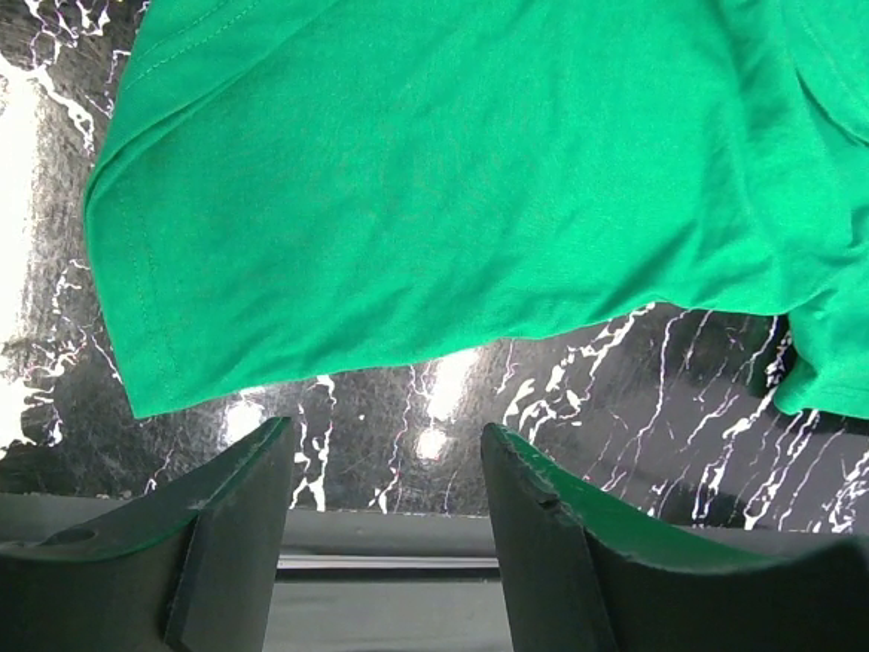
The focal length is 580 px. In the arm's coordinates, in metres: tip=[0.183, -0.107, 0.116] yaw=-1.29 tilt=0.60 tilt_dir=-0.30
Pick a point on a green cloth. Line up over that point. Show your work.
Green cloth: pixel (338, 185)
Where the gripper would land: (299, 320)
Offset right in the picture ≈ 0.017 m
Offset up in the picture ≈ 0.053 m
Picture right, in the arm's axes = (cos(yaw), sin(yaw)) = (cos(-1.29), sin(-1.29)) = (0.277, -0.961)
Picture up, in the arm's axes = (-sin(yaw), cos(yaw)) = (0.961, 0.277)
Move = offset right × picture right + offset up × picture up = 0.017 × (0.277, -0.961) + 0.053 × (0.961, 0.277) = (0.056, -0.002) m
Target = tip + move = (0.183, -0.107) + (0.056, -0.002) = (0.239, -0.109) m
Length of the move = √(0.056² + (-0.002)²) = 0.056 m
Lined up before moving (within 0.02 m)? 0.056 ≥ 0.02, so no
